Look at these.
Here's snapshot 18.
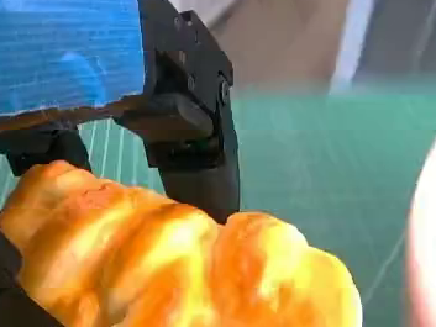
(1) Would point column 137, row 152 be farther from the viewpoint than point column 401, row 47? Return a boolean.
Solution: false
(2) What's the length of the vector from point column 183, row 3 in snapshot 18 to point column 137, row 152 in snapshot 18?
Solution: About 86.8 cm, straight-line.
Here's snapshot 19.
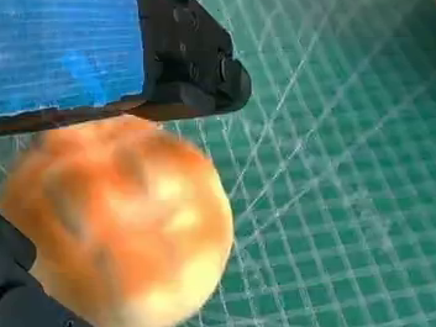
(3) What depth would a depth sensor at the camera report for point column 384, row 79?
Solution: Looks like 23.6 cm.
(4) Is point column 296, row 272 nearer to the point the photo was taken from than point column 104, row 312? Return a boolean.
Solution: false
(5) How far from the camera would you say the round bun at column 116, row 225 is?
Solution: Estimated at 11.4 cm.
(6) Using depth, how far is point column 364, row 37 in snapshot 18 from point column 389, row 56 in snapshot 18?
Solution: approx 5.8 cm
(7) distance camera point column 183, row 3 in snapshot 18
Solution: Depth: 113.7 cm.
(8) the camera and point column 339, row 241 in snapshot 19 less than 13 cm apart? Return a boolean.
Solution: false
